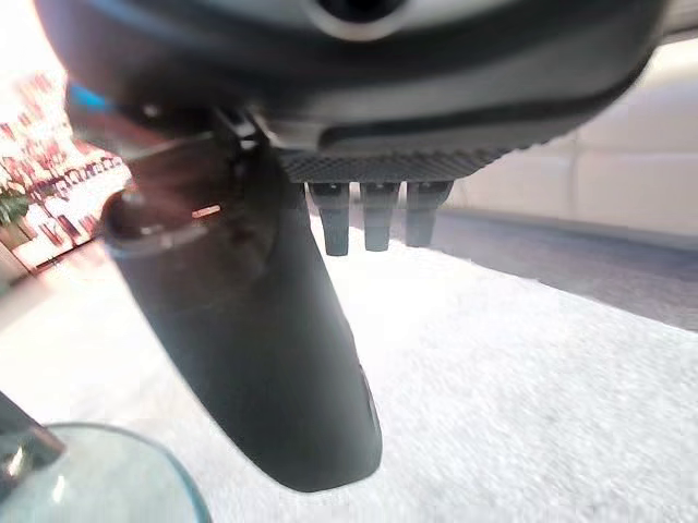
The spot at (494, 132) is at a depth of 54 millimeters.
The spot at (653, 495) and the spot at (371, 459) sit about 446 millimeters from each other.
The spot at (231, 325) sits 61 millimeters from the camera.
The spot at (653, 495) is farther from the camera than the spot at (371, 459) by 251 millimeters.
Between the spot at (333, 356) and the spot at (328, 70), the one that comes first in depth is the spot at (328, 70).
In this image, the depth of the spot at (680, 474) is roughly 346 millimeters.
